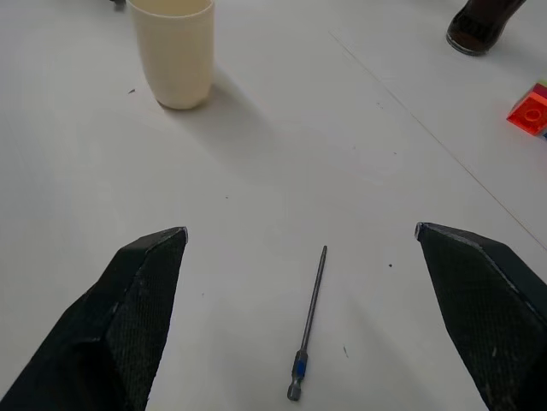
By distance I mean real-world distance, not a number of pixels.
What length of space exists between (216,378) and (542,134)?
38.1cm

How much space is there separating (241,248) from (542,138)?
33.2 cm

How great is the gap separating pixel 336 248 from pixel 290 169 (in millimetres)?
74

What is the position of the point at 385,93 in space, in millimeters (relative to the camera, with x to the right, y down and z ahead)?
(117, -114, 338)

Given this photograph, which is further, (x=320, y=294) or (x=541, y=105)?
(x=541, y=105)

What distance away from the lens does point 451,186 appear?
28.6 cm

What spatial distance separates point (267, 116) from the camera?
0.297 meters

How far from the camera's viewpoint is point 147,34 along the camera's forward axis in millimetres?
227

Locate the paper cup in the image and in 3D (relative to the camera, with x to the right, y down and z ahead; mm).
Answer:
(173,50), at (-67, -110, 236)

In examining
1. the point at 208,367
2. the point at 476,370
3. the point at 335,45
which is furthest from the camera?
the point at 335,45

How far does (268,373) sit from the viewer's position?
189 millimetres

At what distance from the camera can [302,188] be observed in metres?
0.260

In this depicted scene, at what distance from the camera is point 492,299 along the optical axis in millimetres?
69

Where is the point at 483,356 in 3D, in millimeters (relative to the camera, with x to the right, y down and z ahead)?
(46, 32, 71)

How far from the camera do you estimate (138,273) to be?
0.225 ft

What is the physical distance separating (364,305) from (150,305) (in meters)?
0.175

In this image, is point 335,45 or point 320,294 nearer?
point 320,294

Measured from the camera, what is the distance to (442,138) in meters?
0.317
